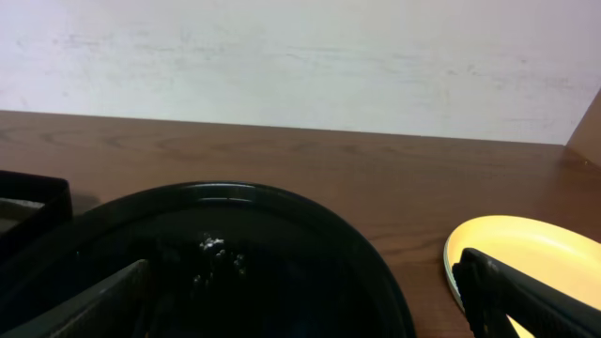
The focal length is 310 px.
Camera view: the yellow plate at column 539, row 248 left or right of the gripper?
Easy: right.
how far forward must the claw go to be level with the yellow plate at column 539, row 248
203 millimeters.
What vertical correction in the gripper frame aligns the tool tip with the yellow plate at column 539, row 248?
You'd move 153 millimeters down.
